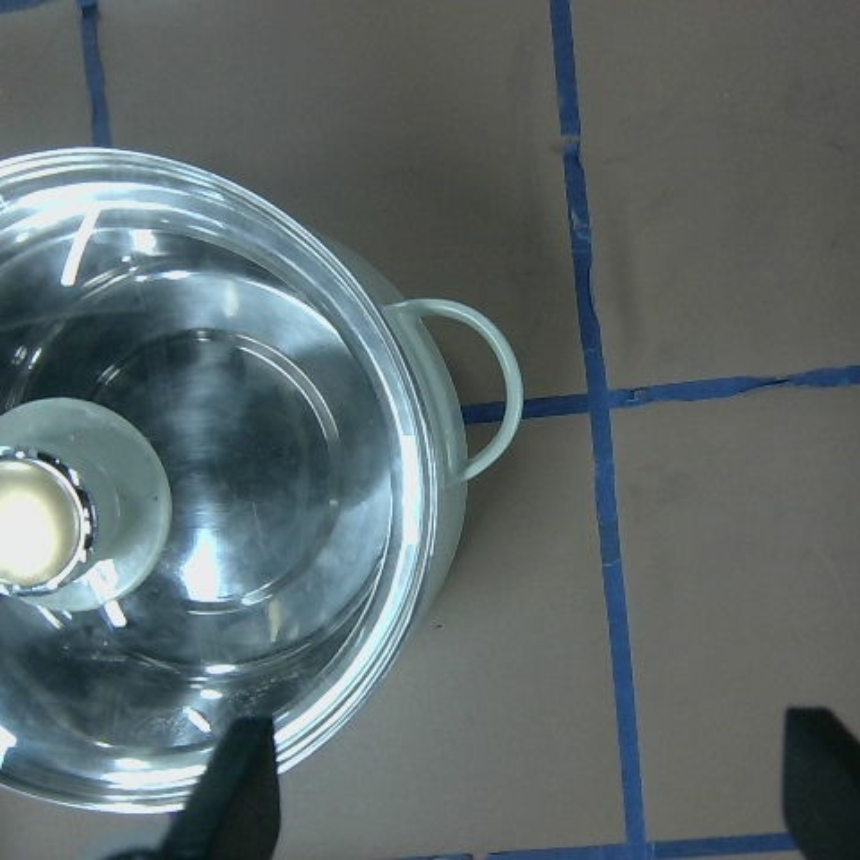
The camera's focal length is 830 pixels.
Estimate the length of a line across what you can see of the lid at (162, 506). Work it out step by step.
Actual span ≈ 24.1 cm
Endpoints: (162, 160), (162, 807)
Apparent span = 807 − 160 = 647 px
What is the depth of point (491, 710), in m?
0.434
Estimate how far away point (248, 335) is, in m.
0.381
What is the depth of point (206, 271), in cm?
35.5
